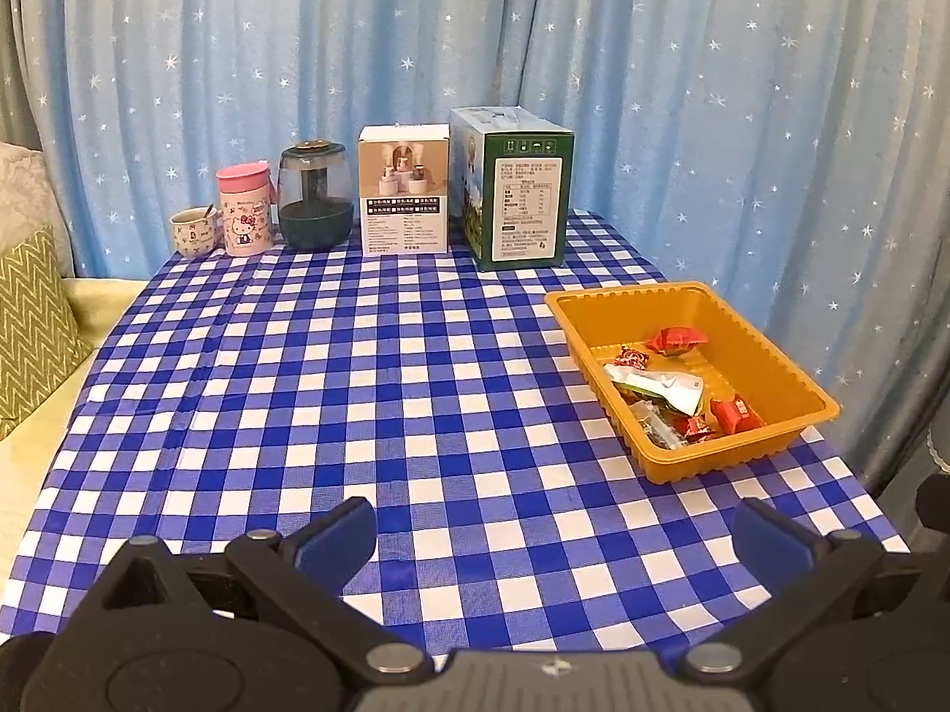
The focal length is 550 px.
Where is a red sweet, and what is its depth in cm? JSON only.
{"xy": [672, 340], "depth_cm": 61.1}
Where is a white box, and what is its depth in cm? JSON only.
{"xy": [401, 159], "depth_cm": 71.8}
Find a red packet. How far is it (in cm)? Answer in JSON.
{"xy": [734, 412], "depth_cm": 50.6}
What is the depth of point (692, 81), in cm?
91.5
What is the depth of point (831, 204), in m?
1.031
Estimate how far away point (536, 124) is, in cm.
73.3
